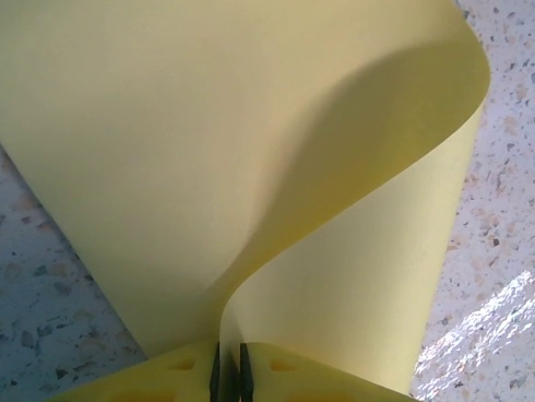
Question: Looking at this frame, how far are the fingertips from the paper seen at (206, 108)?
Answer: 0.055 metres

